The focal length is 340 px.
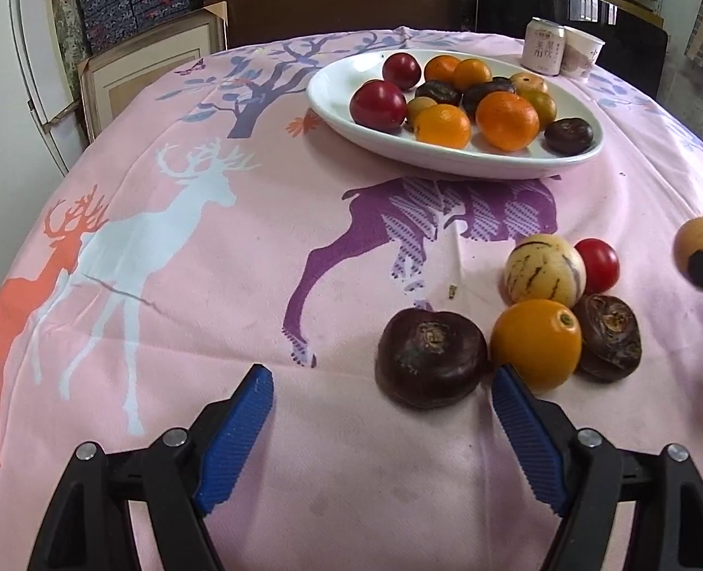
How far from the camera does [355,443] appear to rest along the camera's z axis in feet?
0.386

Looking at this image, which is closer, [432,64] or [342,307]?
[342,307]

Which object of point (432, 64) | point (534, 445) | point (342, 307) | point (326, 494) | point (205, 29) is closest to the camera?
point (534, 445)

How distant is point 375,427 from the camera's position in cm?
12.1

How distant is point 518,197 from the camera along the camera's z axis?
7.65 inches

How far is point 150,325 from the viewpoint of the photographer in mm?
151

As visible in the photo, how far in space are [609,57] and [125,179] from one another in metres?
1.586

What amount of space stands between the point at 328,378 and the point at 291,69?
0.404m

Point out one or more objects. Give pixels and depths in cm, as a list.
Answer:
- white plate [455,156]: 16.9 cm

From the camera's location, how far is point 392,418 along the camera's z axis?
0.402 ft

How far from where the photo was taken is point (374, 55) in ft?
0.995

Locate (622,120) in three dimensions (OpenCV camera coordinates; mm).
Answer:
(335, -210, 286)

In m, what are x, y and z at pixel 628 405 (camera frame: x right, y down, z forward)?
(0.124, 0.056, 0.109)

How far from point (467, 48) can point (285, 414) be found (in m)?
0.587

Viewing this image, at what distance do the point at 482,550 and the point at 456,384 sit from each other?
0.065 m

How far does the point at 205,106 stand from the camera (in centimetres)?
32.6

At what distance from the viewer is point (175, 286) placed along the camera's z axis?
166 mm
